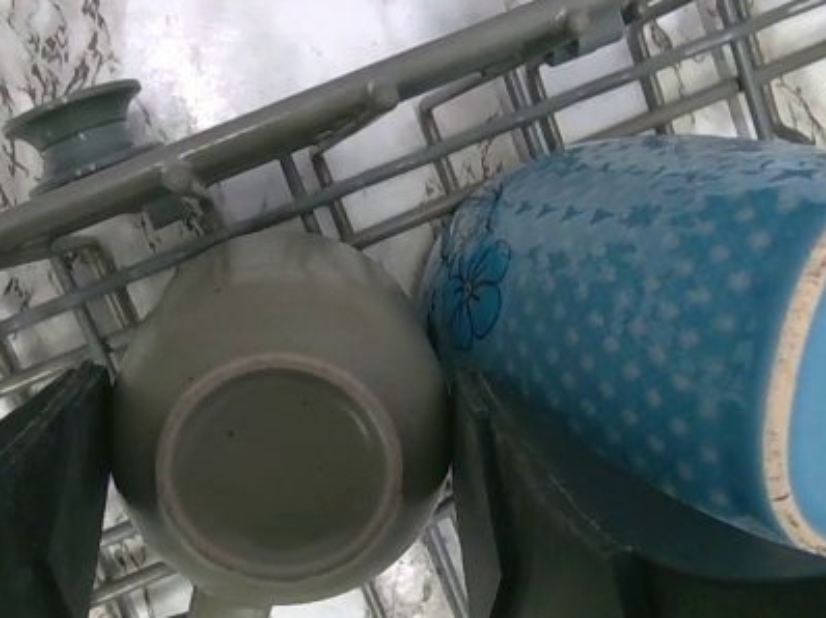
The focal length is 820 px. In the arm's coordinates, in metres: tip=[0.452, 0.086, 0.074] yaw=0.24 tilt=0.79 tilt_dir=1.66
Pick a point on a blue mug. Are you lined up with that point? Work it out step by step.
Blue mug: at (625, 320)
Where the gripper would land if lowered straight down: (283, 390)
Error right in the picture ≈ 0.045 m
Error up in the picture ≈ 0.017 m
Picture right, in the arm's axes = (cos(yaw), sin(yaw)) = (cos(0.24), sin(0.24)) = (0.971, 0.238)
Picture up, in the arm's axes = (-sin(yaw), cos(yaw)) = (-0.238, 0.971)
Move = error right × picture right + error up × picture up = 0.045 × (0.971, 0.238) + 0.017 × (-0.238, 0.971) = (0.040, 0.027) m
New position = tip + move = (0.452, 0.086) + (0.040, 0.027) = (0.492, 0.113) m
Length of the move = √(0.040² + 0.027²) = 0.048 m
Lined up (within 0.02 m)? 0.048 ≥ 0.02, so no
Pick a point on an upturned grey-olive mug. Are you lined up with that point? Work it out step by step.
Upturned grey-olive mug: at (272, 403)
Where the gripper would land if lowered straight down: (283, 390)
Error right in the picture ≈ -0.004 m
Error up in the picture ≈ 0.003 m
Picture right, in the arm's axes = (cos(yaw), sin(yaw)) = (cos(0.24), sin(0.24)) = (0.971, 0.238)
Picture up, in the arm's axes = (-sin(yaw), cos(yaw)) = (-0.238, 0.971)
Move = error right × picture right + error up × picture up = -0.004 × (0.971, 0.238) + 0.003 × (-0.238, 0.971) = (-0.005, 0.002) m
New position = tip + move = (0.452, 0.086) + (-0.005, 0.002) = (0.447, 0.088) m
Length of the move = √((-0.005)² + 0.002²) = 0.005 m
Lined up (within 0.02 m)? 0.005 < 0.02, so yes
